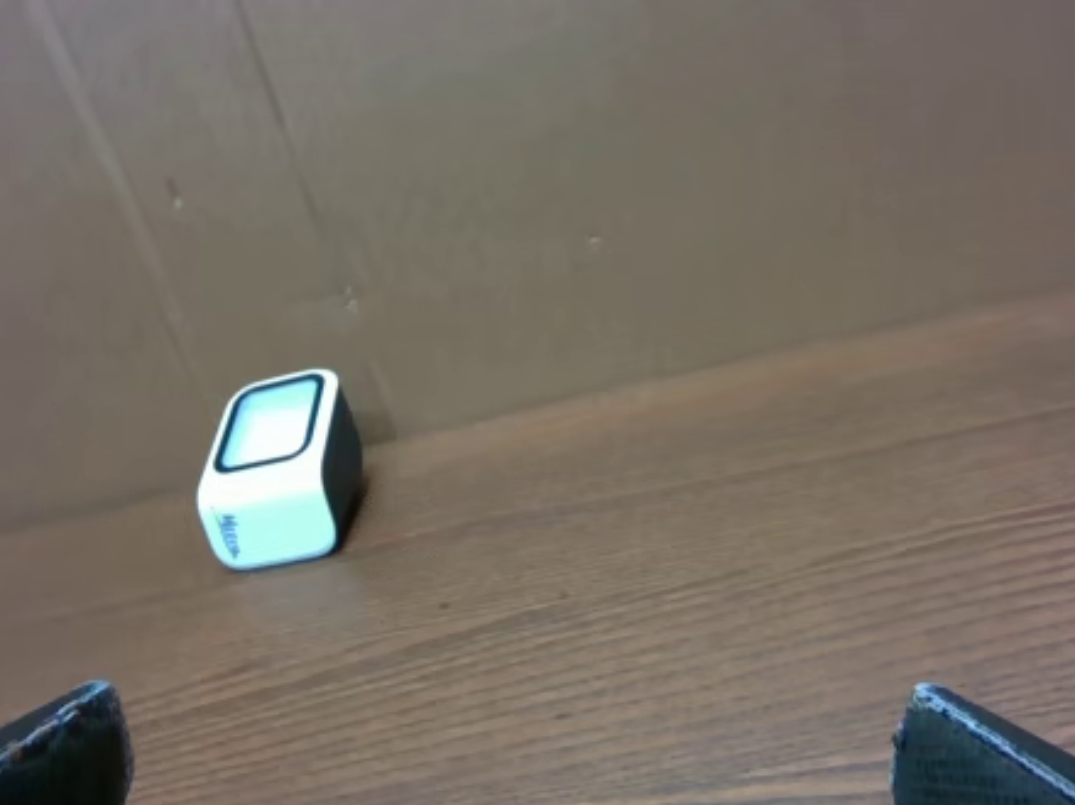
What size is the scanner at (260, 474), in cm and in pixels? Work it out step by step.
True size ~ 11.4 cm
Edges: (198, 487), (361, 454)
Size in pixels = sqrt((361 - 198)**2 + (487 - 454)**2) = 166 px
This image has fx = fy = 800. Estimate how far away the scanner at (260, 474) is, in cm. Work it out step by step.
Distance = focal length * true size / size in pixels = 800 * 11.4 / 166 = 54.9 cm
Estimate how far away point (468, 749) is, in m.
0.34
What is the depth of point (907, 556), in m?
0.37
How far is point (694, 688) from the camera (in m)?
0.34
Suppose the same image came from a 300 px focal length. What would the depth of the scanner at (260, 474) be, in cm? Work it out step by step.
Distance = focal length * true size / size in pixels = 300 * 11.4 / 166 = 20.6 cm
